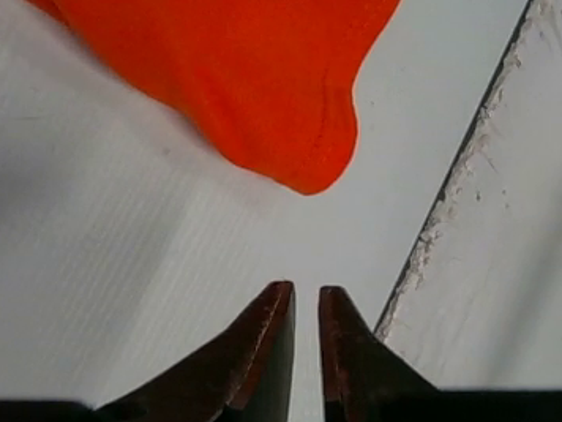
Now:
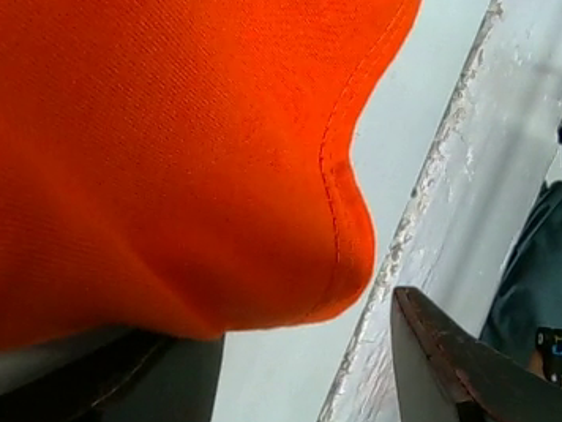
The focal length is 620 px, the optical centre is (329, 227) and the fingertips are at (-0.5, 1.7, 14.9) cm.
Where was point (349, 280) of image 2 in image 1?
[329, 157]
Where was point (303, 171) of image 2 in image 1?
[307, 76]
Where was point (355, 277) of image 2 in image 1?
[335, 157]
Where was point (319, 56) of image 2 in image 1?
[320, 5]
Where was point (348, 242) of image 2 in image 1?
[331, 135]
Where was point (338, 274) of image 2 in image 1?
[318, 152]
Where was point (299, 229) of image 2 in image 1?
[295, 106]
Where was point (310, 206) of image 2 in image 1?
[307, 96]
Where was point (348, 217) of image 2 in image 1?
[337, 120]
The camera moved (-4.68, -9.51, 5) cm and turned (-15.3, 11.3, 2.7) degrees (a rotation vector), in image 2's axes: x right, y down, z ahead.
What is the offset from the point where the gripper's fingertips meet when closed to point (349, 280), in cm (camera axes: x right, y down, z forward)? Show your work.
Match in image 1: (329, 157)
Lens distortion: small
With the camera's turn undone = (329, 157) rotated by (15.3, -11.3, -2.7) degrees = (192, -21)
Parallax in y = -21 - 280 = -301 px
Pixels from centre = -21 - 227 = -248 px
Depth = (focal length * move down - pixels from centre * move ahead) / parallax = (620 * (-9.51) - (-248) * 5) / (-301) = (-5896.2 - (-1240)) / (-301) = -4656.2 / (-301) = 15.5 cm
Right of the camera = (x - centre x) * depth / focal length = (349 - 329) * 15.5 / 620 = 0.5 cm
Down from the camera = (y - centre y) * depth / focal length = (280 - 227) * 15.5 / 620 = 1.3 cm
Offset = (right, down, depth) - fingertips = (0.5, 1.3, 15.5) - (-0.5, 1.7, 14.9) = (1.0, -0.4, 0.6) cm
Between the fingers? maybe
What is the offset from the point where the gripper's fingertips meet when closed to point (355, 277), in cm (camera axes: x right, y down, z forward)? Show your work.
Match in image 1: (335, 157)
Lens distortion: small
With the camera's turn undone = (335, 157) rotated by (15.3, -11.3, -2.7) degrees = (199, -21)
Parallax in y = -21 - 277 = -298 px
Pixels from centre = -21 - 227 = -248 px
Depth = (focal length * move down - pixels from centre * move ahead) / parallax = (620 * (-9.51) - (-248) * 5) / (-298) = (-5896.2 - (-1240)) / (-298) = -4656.2 / (-298) = 15.6 cm
Right of the camera = (x - centre x) * depth / focal length = (355 - 329) * 15.6 / 620 = 0.7 cm
Down from the camera = (y - centre y) * depth / focal length = (277 - 227) * 15.6 / 620 = 1.3 cm
Offset = (right, down, depth) - fingertips = (0.7, 1.3, 15.6) - (-0.5, 1.7, 14.9) = (1.2, -0.4, 0.7) cm
Between the fingers? maybe
